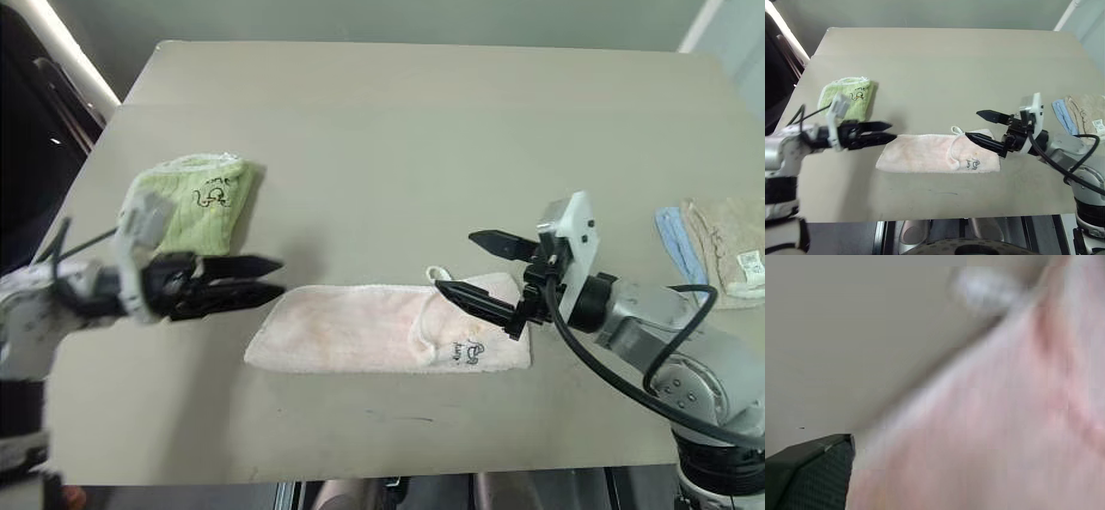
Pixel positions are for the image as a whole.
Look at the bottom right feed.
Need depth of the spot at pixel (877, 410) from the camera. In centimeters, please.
19.6 centimeters.

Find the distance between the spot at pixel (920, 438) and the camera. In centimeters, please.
19.9 centimeters.

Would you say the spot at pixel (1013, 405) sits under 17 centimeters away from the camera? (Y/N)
N.

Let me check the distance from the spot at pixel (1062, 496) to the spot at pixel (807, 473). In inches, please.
6.8 inches.

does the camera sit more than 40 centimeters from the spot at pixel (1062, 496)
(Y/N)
N.

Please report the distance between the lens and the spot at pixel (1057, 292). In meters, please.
0.296 meters.

